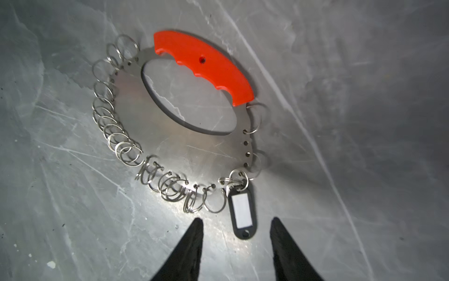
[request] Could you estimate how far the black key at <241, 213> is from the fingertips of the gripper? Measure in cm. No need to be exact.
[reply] 6 cm, roughly.
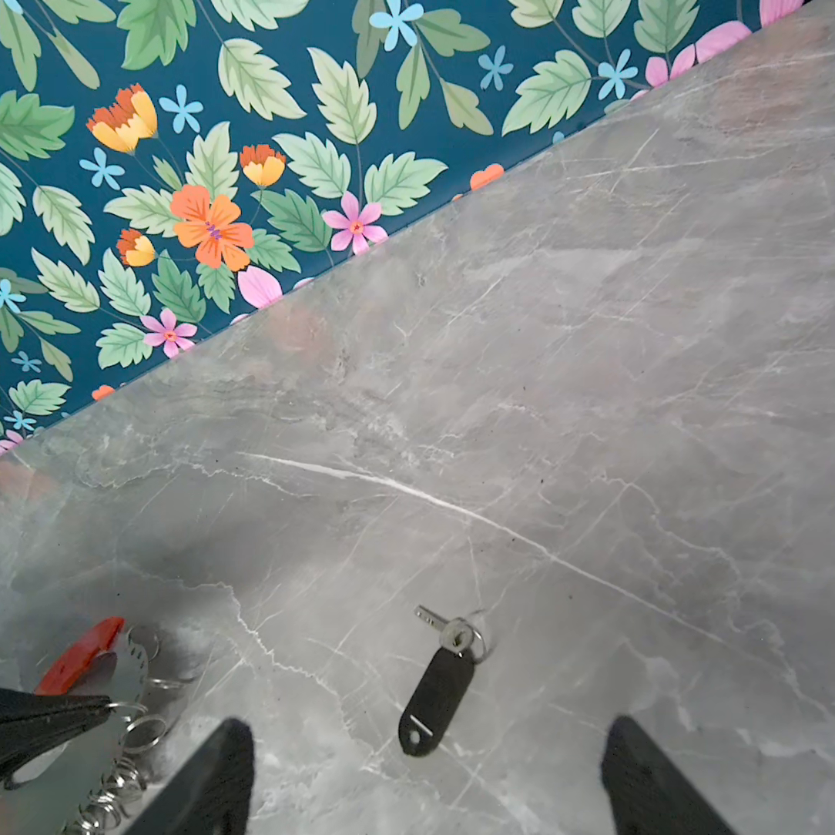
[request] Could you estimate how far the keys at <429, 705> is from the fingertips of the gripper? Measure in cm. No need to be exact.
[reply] 15 cm, roughly.
